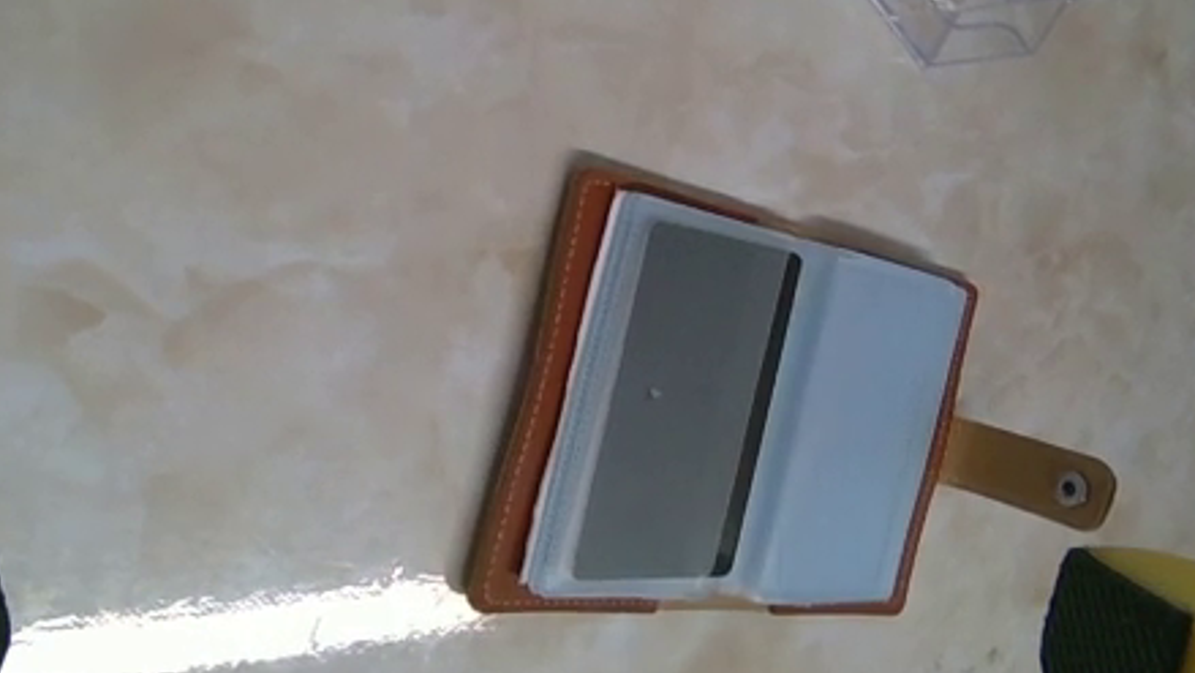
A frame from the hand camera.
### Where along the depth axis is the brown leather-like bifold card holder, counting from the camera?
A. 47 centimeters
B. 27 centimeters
B

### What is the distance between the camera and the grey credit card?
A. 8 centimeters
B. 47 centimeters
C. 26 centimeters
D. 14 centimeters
C

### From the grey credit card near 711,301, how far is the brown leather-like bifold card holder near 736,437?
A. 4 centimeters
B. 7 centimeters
A

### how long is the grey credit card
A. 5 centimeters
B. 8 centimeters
B

